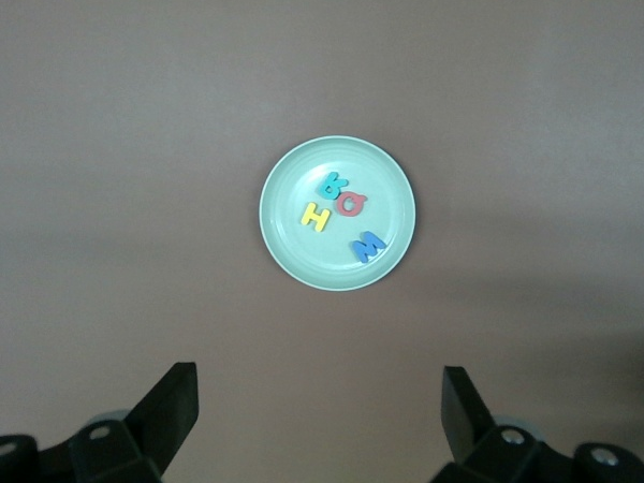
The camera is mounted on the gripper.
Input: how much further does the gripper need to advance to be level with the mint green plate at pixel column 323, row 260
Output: 396mm
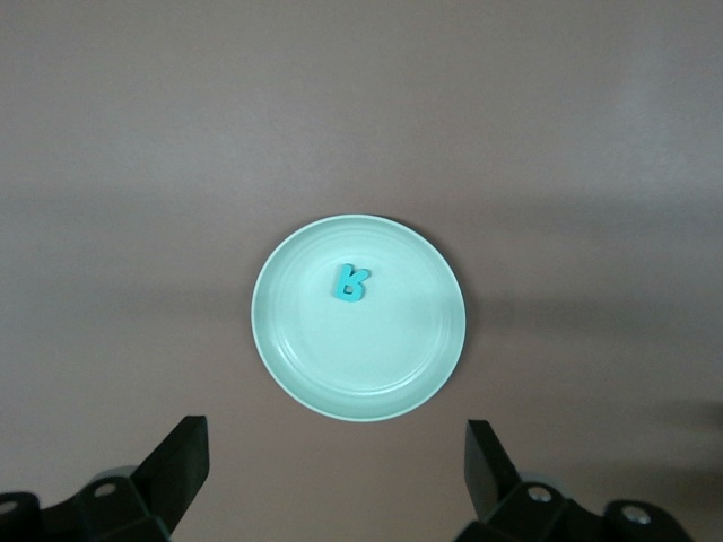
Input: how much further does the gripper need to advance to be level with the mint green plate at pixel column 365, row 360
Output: 264mm
